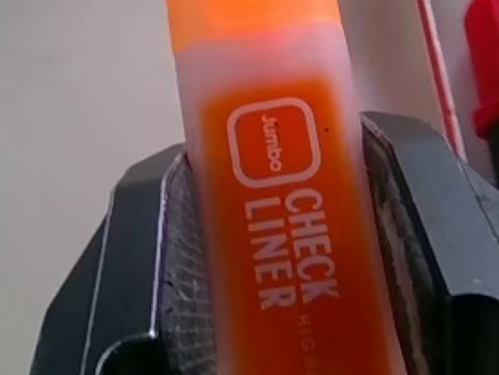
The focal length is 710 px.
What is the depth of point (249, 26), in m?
0.09
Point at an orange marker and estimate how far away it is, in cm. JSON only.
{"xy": [310, 366], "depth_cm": 8.6}
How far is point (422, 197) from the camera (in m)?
0.08
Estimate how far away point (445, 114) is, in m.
0.15
